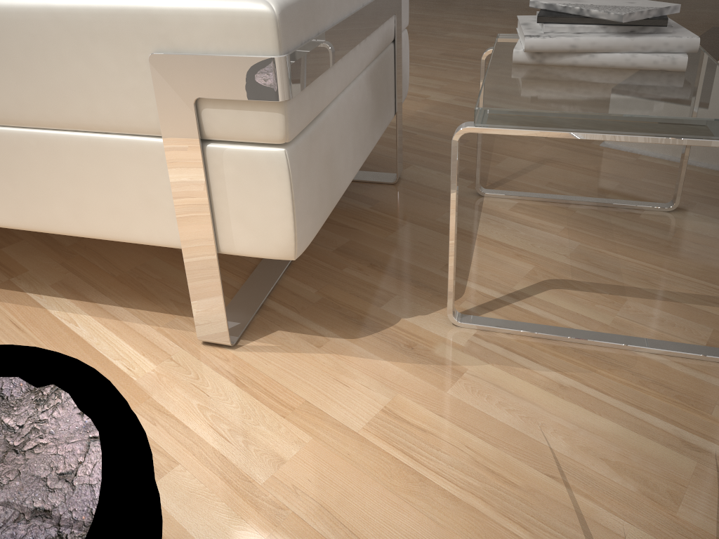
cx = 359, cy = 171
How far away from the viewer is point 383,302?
3.75 ft

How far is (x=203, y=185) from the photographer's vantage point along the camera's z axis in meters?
0.91

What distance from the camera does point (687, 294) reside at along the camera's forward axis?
113 cm

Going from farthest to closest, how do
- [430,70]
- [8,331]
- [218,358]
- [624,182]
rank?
[430,70], [624,182], [8,331], [218,358]

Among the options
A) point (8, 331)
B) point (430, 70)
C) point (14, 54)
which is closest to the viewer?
point (14, 54)

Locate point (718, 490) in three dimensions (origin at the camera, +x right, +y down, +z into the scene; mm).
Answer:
(445, 397, 762)

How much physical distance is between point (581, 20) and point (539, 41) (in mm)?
90

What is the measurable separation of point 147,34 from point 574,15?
0.73m

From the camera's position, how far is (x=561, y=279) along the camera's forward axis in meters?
1.19

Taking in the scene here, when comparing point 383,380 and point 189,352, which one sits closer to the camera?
point 383,380

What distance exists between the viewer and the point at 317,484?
79 cm

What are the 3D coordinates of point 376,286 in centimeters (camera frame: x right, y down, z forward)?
(3, 22, 119)

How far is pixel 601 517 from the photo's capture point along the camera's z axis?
74cm

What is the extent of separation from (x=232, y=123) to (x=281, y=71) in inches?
4.5

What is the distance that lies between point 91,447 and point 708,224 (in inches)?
52.7

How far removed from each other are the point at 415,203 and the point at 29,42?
0.91 meters

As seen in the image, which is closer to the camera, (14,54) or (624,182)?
(14,54)

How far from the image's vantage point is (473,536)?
719mm

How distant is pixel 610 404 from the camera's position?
896 millimetres

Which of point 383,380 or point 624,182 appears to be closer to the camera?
point 383,380

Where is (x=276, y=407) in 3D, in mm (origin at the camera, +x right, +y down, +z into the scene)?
(-124, 351, 914)

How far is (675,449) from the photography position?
2.70 ft

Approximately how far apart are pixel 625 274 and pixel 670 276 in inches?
3.2
